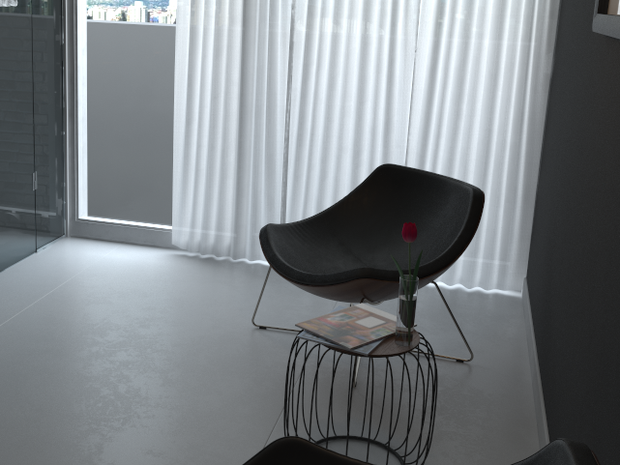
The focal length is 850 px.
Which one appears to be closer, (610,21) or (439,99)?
(610,21)

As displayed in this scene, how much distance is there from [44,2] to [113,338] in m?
1.89

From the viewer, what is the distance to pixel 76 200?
4765 millimetres

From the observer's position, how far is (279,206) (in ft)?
14.6

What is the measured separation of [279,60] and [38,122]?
129 centimetres

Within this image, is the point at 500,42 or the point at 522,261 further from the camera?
the point at 522,261

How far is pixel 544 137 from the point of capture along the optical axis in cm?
411

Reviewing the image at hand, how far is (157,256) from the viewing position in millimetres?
4561

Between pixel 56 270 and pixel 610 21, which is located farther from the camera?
pixel 56 270

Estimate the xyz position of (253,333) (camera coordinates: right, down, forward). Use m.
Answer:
(-0.24, 0.43, 3.64)

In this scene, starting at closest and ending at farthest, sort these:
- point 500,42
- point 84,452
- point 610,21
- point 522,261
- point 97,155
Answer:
point 610,21 → point 84,452 → point 500,42 → point 522,261 → point 97,155

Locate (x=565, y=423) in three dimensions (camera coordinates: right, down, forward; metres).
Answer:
(0.69, 0.52, 2.42)

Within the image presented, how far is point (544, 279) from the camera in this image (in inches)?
134

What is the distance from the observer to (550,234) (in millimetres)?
3335

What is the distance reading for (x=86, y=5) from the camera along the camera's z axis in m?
4.51

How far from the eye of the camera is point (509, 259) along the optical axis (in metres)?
4.28

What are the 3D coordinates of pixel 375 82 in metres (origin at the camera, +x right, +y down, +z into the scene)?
(0.32, -0.73, 4.19)

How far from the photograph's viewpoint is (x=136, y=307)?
3820 millimetres

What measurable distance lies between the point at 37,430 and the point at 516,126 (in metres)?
2.57

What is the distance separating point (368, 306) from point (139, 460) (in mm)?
854

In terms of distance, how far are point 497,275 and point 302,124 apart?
123cm

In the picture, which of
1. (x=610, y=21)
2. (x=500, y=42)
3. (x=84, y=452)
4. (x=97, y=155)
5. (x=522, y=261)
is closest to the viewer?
(x=610, y=21)

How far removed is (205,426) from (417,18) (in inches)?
88.3
